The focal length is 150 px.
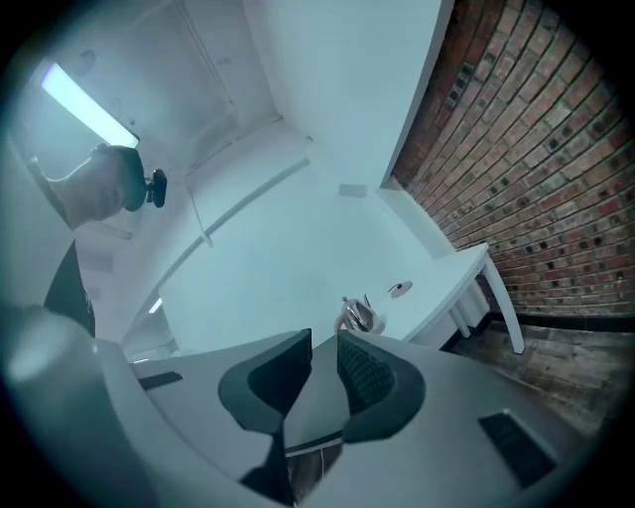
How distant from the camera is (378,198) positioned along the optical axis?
3.425ft

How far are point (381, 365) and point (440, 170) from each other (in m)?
1.010

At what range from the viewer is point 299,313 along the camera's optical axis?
1.064m

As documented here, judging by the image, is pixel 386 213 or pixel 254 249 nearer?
pixel 386 213

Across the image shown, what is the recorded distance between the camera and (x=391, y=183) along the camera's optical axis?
100.2 cm

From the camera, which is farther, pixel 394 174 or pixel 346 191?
pixel 346 191

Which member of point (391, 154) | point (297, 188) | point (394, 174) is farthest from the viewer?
point (297, 188)

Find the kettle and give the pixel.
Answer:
(358, 316)

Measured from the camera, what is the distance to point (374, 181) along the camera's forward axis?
101.1cm

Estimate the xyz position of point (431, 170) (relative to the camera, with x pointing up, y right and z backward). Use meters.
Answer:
(0.498, 0.661, -0.681)

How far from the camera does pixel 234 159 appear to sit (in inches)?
55.21

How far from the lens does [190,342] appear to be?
43.26 inches

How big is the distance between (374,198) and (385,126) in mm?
543

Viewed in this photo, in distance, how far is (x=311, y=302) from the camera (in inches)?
42.14

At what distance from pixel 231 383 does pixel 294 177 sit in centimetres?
151.9

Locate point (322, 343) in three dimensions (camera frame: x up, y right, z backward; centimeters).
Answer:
(-62.0, 3.7, -96.5)

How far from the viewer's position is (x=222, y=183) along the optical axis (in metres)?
1.352

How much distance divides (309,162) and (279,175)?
31.6cm
